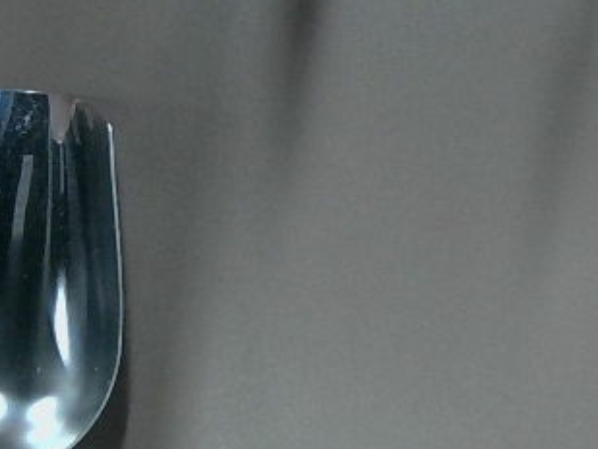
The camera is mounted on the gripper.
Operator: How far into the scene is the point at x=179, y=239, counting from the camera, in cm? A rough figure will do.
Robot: 36 centimeters or so.
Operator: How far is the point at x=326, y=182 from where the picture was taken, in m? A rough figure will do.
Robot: It's 0.36 meters away.
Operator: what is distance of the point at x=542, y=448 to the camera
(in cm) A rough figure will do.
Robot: 35 centimeters or so.
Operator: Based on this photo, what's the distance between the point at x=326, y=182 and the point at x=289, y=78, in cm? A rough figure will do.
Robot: The distance is about 4 centimeters.
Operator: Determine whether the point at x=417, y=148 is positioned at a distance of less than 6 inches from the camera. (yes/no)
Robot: no
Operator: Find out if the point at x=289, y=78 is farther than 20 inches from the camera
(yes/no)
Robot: no
